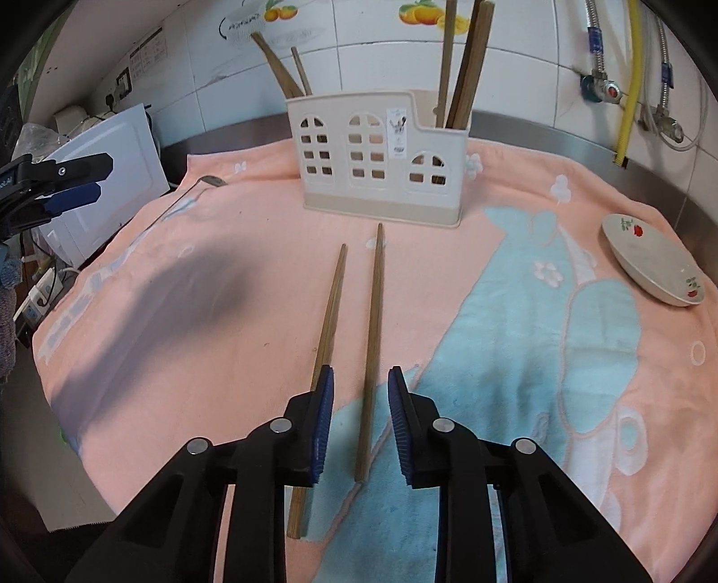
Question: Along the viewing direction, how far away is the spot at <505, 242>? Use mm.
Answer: 254 mm.

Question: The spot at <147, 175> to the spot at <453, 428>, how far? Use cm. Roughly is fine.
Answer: 68 cm.

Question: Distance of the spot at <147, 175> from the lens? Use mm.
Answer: 425 mm.

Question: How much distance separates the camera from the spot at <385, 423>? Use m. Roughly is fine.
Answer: 0.14 m.

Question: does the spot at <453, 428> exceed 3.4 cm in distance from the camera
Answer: Yep.

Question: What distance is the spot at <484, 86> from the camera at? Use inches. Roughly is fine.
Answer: 11 in.

